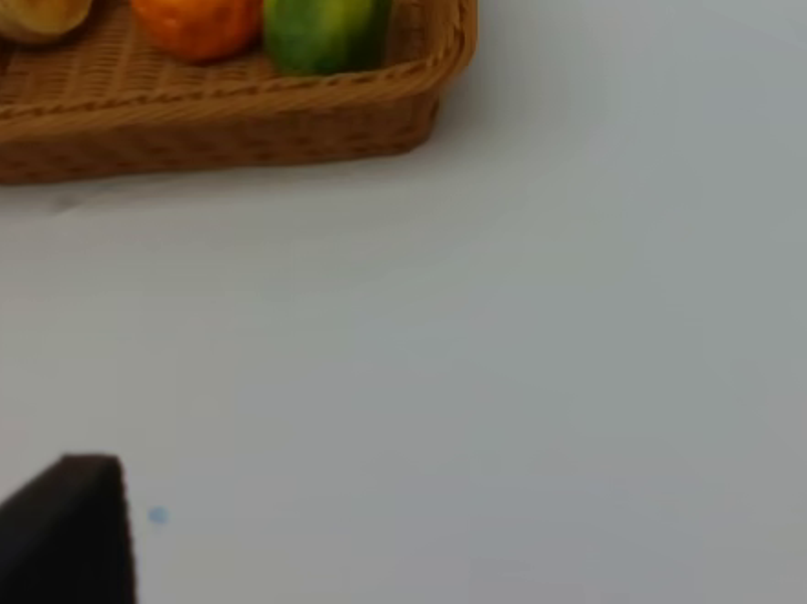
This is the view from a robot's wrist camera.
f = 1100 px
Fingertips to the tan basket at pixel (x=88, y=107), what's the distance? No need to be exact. 17 in
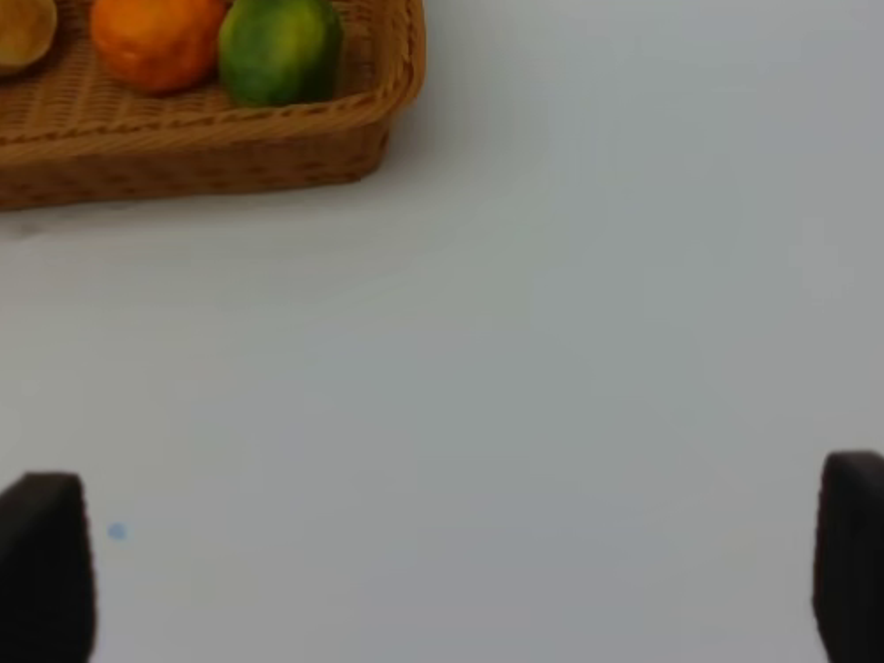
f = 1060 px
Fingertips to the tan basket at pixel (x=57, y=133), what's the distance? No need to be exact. 17 in
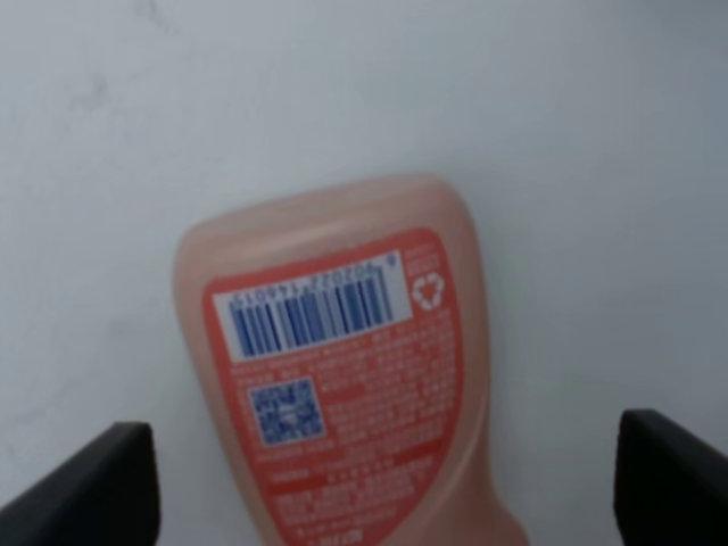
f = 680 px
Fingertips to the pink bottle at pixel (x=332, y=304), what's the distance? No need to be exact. 1 in
